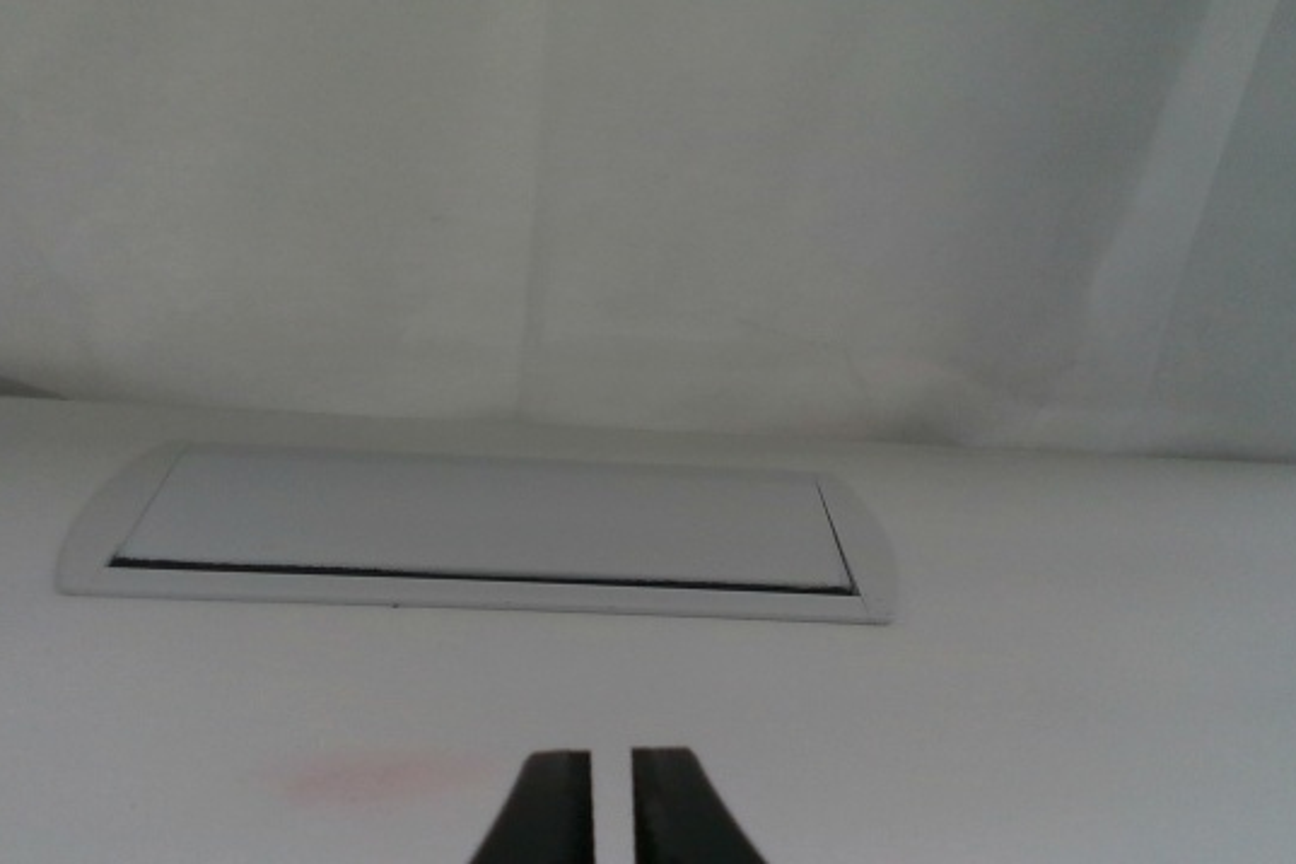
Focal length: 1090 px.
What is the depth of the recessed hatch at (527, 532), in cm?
46.5
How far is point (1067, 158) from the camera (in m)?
0.511
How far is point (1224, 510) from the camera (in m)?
0.546
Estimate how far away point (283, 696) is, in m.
0.372
